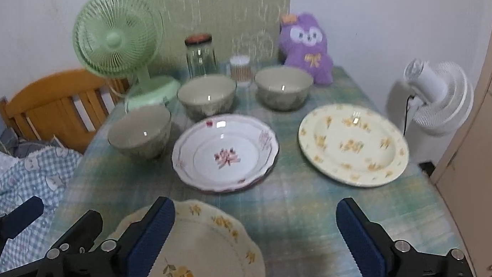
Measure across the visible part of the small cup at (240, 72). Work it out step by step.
True size ≈ 7.1 cm
Edge pixels: (238, 55), (242, 82)
Size in pixels = √((242 − 238)² + (82 − 55)²) = 27 px
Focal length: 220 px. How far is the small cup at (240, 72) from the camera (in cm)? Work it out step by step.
Depth = focal length × true size ÷ size in pixels = 220 × 7.1 ÷ 27 = 57.9 cm
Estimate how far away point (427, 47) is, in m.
0.617
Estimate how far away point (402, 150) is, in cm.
32.4
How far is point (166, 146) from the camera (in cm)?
40.6
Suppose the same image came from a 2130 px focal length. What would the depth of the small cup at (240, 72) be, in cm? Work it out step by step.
Depth = focal length × true size ÷ size in pixels = 2130 × 7.1 ÷ 27 = 560.1 cm
